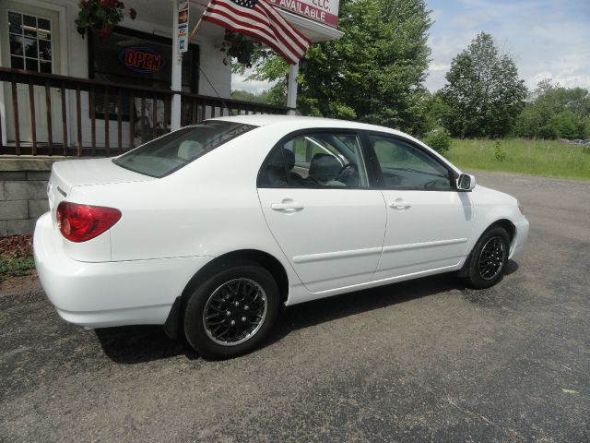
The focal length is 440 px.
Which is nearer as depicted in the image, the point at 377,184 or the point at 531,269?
the point at 377,184

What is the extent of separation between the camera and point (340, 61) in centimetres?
2084

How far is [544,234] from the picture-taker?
25.2 feet

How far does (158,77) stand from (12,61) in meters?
2.44

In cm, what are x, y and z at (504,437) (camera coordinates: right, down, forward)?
(115, 119, 241)

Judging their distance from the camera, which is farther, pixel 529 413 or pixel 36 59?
pixel 36 59

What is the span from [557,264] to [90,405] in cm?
581

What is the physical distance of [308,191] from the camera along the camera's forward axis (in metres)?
3.19

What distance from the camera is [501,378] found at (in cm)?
298

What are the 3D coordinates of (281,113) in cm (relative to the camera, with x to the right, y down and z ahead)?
(-27, -221, 894)

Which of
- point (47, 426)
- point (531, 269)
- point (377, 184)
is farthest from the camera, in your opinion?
point (531, 269)

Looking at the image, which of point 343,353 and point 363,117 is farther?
point 363,117

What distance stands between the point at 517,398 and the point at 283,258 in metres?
1.74

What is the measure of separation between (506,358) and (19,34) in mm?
7962

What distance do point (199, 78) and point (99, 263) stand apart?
731 centimetres

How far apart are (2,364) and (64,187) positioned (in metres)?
1.23

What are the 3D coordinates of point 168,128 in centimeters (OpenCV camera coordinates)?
(-219, -160, 757)

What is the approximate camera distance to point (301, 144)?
3396 millimetres

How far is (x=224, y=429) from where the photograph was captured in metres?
2.33

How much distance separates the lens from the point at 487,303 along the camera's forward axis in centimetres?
434

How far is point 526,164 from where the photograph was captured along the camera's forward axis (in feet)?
72.1

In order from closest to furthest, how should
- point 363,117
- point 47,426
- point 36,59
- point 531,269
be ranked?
point 47,426, point 531,269, point 36,59, point 363,117

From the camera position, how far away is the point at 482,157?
24.4 meters
